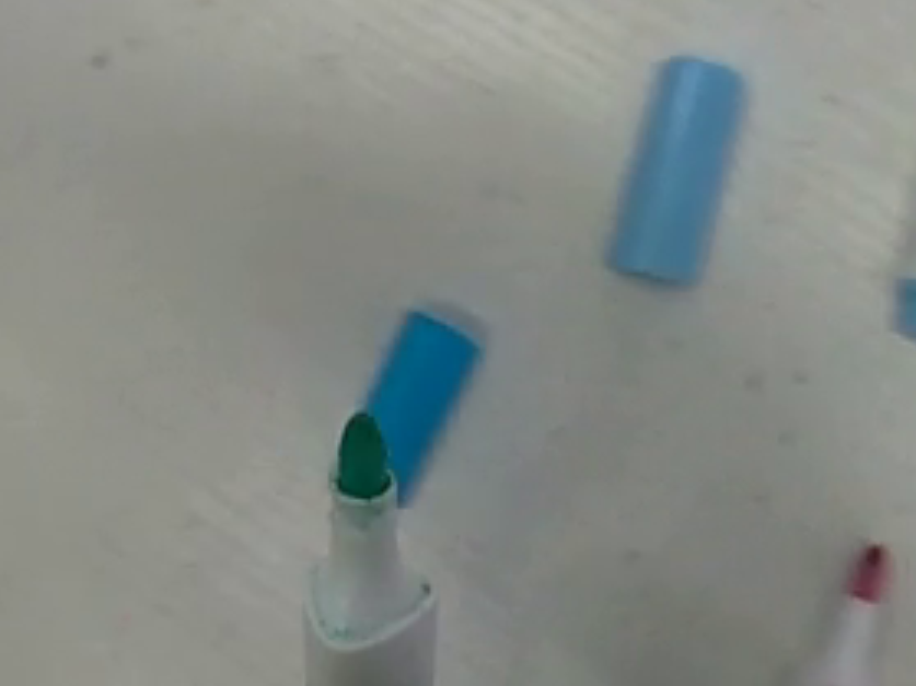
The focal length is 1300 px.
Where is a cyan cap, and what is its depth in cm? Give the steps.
Position in the image: (694, 113)
Opposite edges: (651, 276), (707, 63)
Size in pixels = √((707 - 651)² + (276 - 63)²) = 220 px
Actual size ≈ 3.0 cm
Distance = focal length × actual size / size in pixels = 1300 × 3.0 / 220 = 17.7 cm
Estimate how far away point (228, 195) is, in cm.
20.9
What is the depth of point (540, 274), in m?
0.19
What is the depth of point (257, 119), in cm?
20.6
